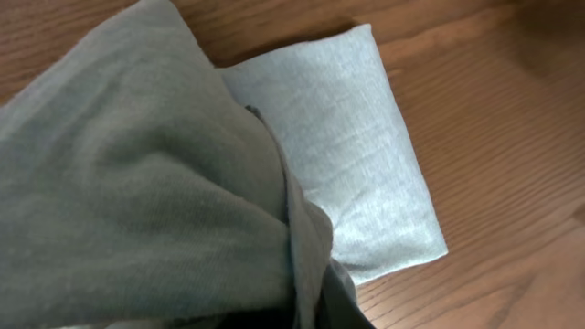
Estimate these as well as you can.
Operator: I'd like the distance from the camera to pixel (x=522, y=15). I need it in m. Reply in plain English.
Robot: About 0.236 meters from the camera.
Operator: Check whether the distance from the camera to pixel (x=363, y=51) exceeds 0.1 meters.
Robot: yes
Operator: What's the depth to pixel (x=535, y=291)? I need it in m. Reply in plain English.
Robot: Around 0.224 meters.
Operator: Find the depth of pixel (x=438, y=308). I need it in m. Reply in plain English.
Robot: Maybe 0.212 meters.
